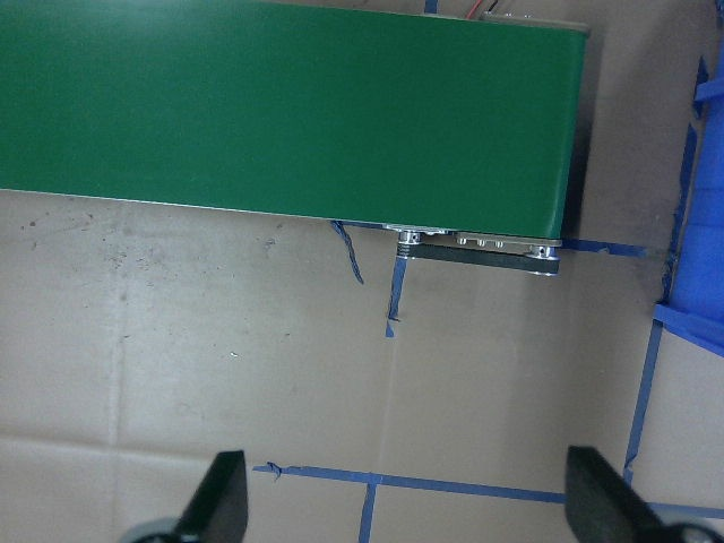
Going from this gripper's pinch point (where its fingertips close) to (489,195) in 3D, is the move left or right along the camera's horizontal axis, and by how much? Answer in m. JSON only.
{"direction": "right", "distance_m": 0.081}

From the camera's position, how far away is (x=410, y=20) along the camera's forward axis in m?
0.377

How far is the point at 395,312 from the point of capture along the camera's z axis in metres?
0.477

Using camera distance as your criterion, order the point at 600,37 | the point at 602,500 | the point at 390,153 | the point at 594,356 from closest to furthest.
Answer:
1. the point at 602,500
2. the point at 390,153
3. the point at 600,37
4. the point at 594,356

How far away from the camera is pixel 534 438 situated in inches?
19.33

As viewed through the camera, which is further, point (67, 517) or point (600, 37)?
point (67, 517)

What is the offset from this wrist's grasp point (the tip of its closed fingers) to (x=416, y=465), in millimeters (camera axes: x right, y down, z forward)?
(38, 125, 336)

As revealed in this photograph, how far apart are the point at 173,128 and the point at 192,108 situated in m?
0.021

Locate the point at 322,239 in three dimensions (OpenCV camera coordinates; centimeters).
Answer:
(-3.7, -2.9, 46.9)

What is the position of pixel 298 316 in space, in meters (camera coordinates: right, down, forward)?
(-0.060, 0.041, 0.479)

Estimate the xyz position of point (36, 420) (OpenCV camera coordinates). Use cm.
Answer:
(-30.9, 14.0, 49.4)

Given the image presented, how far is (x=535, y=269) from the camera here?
0.400 m

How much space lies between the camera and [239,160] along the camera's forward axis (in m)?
0.391

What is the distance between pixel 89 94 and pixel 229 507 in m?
0.363

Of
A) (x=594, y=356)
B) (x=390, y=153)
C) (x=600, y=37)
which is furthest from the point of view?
(x=594, y=356)

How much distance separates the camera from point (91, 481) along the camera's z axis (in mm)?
502

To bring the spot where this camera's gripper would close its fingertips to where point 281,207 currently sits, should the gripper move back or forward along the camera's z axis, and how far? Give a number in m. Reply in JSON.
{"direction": "forward", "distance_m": 0.234}

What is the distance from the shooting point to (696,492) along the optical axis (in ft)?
1.630

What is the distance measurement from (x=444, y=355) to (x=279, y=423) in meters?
0.165

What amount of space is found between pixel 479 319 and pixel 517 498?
178mm

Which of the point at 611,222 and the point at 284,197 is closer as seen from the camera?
the point at 284,197

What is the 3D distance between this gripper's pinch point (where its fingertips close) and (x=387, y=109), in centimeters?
28.7

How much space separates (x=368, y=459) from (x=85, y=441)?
268 mm

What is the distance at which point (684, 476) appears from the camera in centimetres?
49.5

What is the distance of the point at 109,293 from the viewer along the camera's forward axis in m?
0.477

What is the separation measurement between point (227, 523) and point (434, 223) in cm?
29.7

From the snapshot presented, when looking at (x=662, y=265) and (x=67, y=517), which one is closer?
(x=662, y=265)
